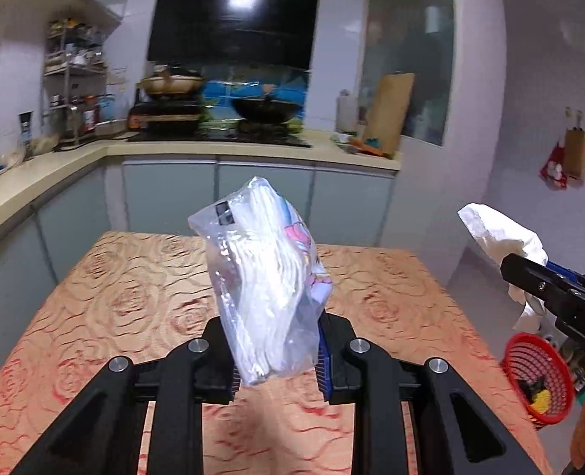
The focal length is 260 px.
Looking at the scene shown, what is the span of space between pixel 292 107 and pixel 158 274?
0.938 metres

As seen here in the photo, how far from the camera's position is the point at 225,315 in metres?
0.076

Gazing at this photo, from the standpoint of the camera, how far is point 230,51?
1.041 metres

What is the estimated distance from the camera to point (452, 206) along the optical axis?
883 millimetres

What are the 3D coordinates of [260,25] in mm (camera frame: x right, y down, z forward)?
(-141, -1060, 990)

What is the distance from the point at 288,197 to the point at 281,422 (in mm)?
870

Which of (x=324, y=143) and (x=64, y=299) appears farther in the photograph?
(x=324, y=143)

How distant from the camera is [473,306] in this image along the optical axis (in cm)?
145.1

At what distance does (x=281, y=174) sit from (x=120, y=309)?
77.2cm

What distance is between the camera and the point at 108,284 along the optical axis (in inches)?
12.45

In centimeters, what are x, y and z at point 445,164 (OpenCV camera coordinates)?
(54.6, -25.3, 79.2)

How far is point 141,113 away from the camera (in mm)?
833

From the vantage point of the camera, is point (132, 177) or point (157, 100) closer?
point (132, 177)

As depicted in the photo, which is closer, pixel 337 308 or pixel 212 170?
pixel 337 308

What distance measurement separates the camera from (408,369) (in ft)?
0.229

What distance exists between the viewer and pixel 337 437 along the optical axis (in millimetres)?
190

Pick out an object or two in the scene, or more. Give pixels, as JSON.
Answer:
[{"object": "basket", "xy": [536, 379]}, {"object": "clear plastic tissue pack", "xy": [265, 277]}]

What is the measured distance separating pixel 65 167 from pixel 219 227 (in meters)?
0.716
